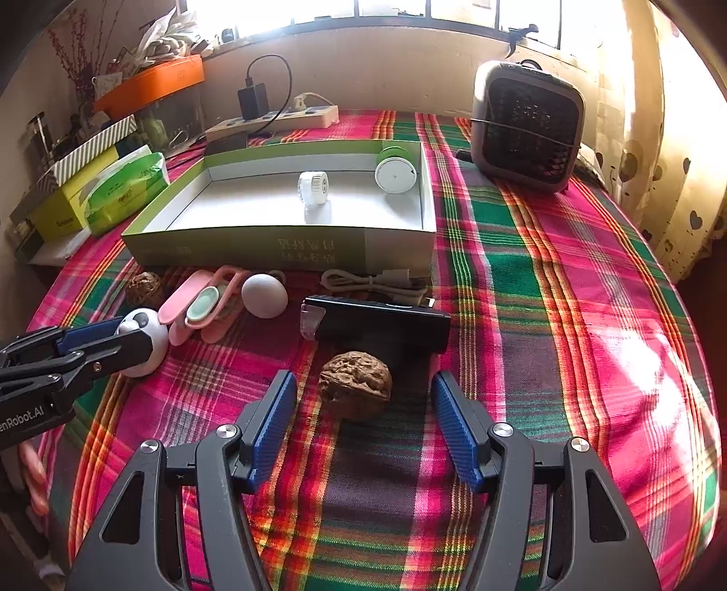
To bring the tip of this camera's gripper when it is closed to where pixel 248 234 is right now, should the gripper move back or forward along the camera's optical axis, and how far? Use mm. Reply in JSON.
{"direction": "forward", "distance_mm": 22}

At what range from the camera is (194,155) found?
0.38m

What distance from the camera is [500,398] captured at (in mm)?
117

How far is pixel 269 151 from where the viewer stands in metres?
0.24

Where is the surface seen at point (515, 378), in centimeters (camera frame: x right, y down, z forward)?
(7.7, 3.7, 12.2)

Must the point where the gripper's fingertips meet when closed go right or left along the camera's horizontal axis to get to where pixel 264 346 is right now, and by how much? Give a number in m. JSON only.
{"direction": "left", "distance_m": 0.052}

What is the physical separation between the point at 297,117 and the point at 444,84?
0.30 metres

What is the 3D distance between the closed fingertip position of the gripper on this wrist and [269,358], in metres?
0.05

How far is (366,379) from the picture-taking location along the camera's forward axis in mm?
104

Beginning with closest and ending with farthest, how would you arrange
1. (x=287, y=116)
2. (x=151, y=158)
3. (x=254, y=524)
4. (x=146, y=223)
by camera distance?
(x=254, y=524) < (x=146, y=223) < (x=151, y=158) < (x=287, y=116)

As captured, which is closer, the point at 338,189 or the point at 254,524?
the point at 254,524

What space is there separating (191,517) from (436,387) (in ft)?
0.42

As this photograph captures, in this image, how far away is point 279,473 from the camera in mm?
100

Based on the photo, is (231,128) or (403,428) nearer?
(403,428)

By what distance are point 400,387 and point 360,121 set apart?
44.8 cm

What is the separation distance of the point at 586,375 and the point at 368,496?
13.2 centimetres

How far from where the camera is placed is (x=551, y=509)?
0.05m

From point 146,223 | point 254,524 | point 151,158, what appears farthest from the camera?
point 151,158

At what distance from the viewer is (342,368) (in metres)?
0.11

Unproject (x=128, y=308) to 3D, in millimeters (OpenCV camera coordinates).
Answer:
(-182, 2, 162)

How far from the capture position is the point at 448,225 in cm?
20.0

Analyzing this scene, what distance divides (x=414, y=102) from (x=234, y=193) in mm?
438

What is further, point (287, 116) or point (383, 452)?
point (287, 116)

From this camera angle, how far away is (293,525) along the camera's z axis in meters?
0.09

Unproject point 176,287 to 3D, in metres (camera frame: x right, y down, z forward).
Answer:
(-0.133, -0.012, 0.170)

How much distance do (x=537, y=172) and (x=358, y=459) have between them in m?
0.29

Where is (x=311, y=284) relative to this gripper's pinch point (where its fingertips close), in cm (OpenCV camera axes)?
(-3.1, -4.9, 3.6)
